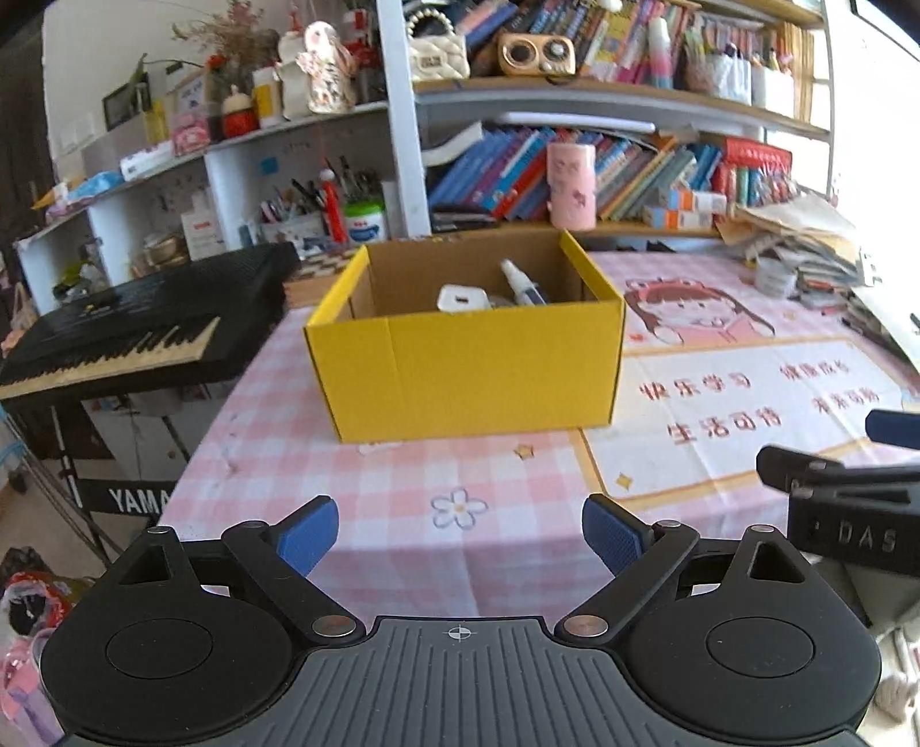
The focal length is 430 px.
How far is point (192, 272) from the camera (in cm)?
70.5
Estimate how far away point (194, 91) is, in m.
0.673
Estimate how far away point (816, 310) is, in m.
0.520
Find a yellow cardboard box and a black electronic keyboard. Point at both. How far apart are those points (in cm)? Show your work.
Yellow cardboard box: pixel (403, 369), depth: about 31.8 cm
Black electronic keyboard: pixel (193, 322), depth: about 59.5 cm
Difference in the image plane: about 40.7 cm
Depth difference = 59.5 - 31.8 = 27.7 cm
Distance = sqrt(difference in the image plane^2 + depth difference^2) = sqrt(40.7^2 + 27.7^2) = 49.2 cm
